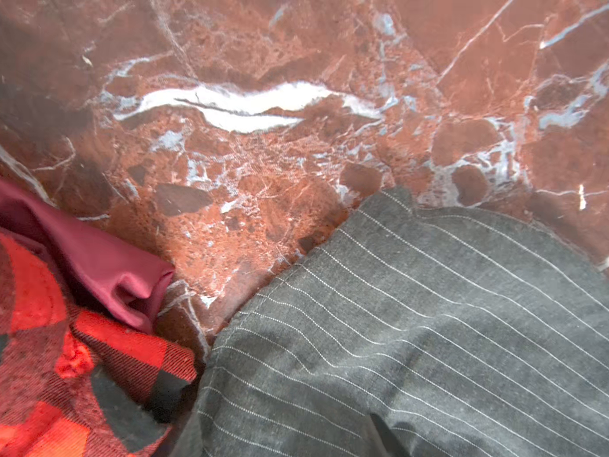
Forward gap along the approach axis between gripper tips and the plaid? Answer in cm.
1.6

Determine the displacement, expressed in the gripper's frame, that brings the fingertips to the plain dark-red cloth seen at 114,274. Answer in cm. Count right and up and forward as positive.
[-6.8, 2.9, 4.8]

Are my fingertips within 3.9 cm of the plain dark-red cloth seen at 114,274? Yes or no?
No.

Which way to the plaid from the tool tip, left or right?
left

